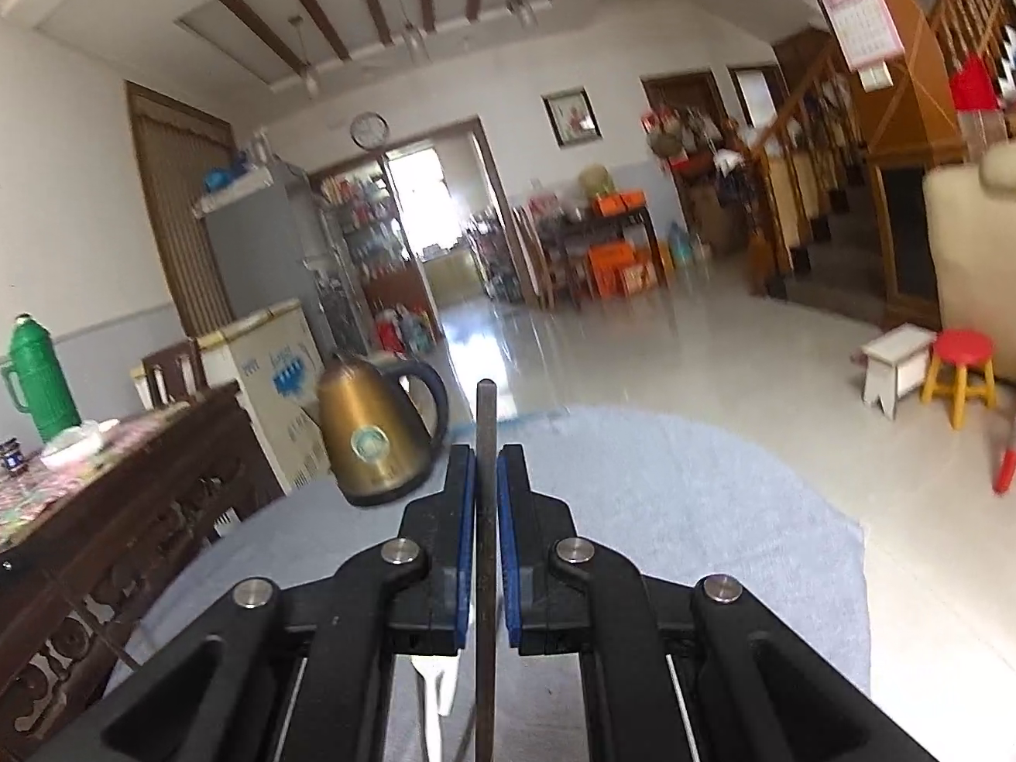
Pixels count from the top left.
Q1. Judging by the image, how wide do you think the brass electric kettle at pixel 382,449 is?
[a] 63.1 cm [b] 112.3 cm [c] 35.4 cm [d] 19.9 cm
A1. [d] 19.9 cm

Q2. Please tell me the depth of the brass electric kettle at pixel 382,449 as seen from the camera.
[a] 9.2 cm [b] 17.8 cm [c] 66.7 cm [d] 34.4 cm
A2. [c] 66.7 cm

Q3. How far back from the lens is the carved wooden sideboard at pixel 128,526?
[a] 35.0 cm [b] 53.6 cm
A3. [b] 53.6 cm

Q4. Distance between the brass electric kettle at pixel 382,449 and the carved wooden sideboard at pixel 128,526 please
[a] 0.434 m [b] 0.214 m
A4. [a] 0.434 m

